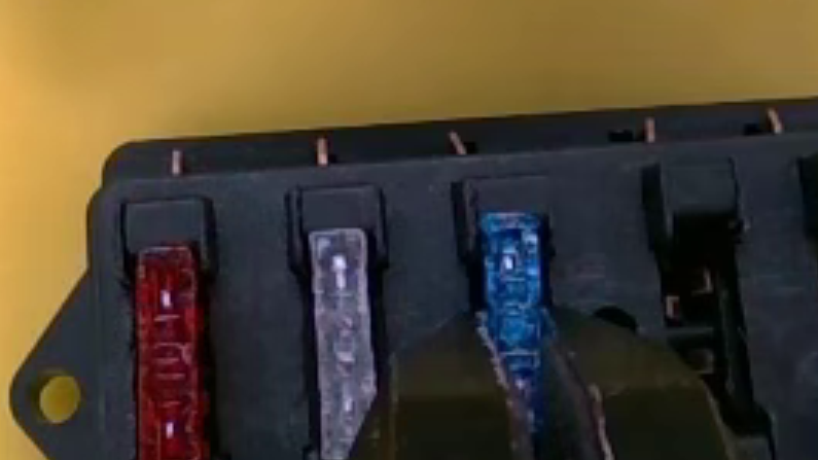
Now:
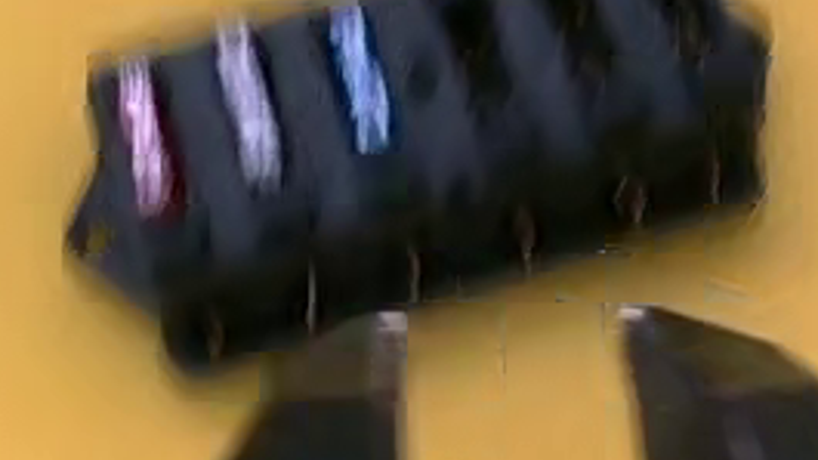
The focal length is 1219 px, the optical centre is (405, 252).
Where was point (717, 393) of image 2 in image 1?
on the gripper
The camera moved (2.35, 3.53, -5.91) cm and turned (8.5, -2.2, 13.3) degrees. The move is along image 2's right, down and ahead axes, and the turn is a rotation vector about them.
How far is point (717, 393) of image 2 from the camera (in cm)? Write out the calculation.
Same point in image 1: it moves with the camera, so can't triangulate
Estimated depth ≈ 7.9 cm
